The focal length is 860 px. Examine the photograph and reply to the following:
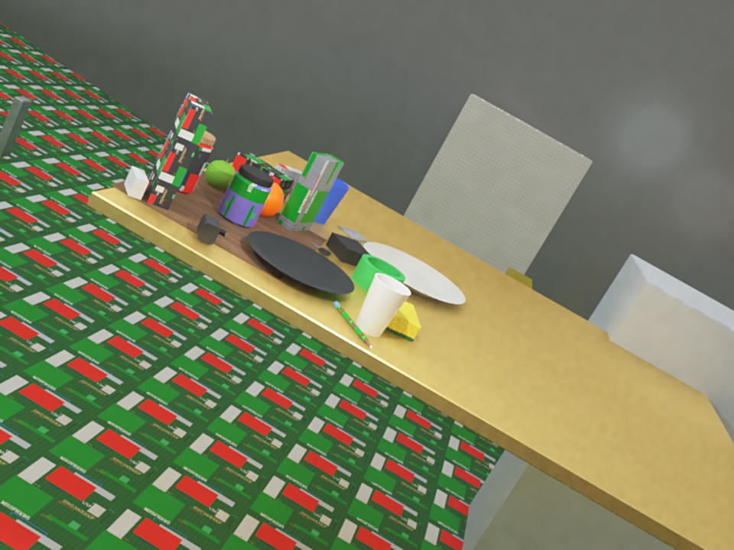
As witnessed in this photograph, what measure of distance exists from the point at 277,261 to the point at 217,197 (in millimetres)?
278

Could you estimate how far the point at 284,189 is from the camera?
1.898m

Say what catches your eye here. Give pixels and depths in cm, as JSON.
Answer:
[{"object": "box", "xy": [345, 249], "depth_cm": 181.3}]

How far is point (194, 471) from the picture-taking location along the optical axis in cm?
246.3

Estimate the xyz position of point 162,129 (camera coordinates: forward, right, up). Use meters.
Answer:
(5.761, -1.365, 0.972)

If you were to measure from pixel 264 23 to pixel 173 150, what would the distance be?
412.2 cm

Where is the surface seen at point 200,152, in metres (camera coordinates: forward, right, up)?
(1.659, -0.320, 0.236)

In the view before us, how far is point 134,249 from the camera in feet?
12.173

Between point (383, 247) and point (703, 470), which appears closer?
point (703, 470)

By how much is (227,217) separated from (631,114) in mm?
3378

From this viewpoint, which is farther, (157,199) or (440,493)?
(440,493)

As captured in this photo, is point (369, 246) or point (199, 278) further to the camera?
point (199, 278)

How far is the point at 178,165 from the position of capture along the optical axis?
152.8 cm

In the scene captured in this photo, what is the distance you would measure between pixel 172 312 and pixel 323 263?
1.784m

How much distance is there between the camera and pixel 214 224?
4.897 feet

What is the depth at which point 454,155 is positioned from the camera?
15.582ft

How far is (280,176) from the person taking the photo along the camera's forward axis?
1.885m

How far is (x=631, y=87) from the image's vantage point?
14.804ft
